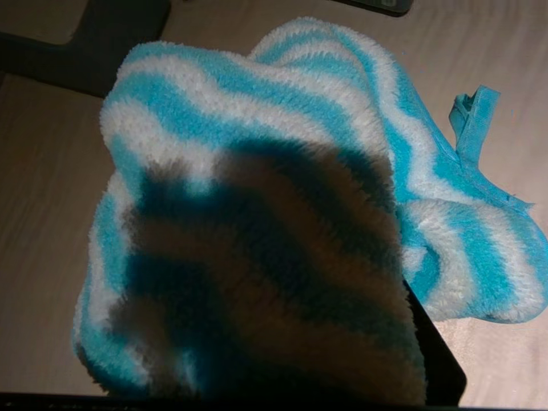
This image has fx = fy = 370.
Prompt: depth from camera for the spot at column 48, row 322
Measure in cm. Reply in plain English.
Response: The spot at column 48, row 322 has a depth from the camera of 31.5 cm.

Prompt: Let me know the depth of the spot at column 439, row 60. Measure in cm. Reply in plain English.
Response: The distance between the lens and the spot at column 439, row 60 is 30.3 cm.

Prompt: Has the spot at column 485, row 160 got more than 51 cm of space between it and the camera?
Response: no

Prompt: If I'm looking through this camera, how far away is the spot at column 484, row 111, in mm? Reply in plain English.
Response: The spot at column 484, row 111 has a depth from the camera of 288 mm.

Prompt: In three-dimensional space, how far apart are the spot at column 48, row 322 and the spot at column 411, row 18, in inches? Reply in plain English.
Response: Going straight from the spot at column 48, row 322 to the spot at column 411, row 18 covers 15.9 in.

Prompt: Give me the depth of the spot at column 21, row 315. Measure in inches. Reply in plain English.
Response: Looking through the camera, the spot at column 21, row 315 is about 12.7 in away.

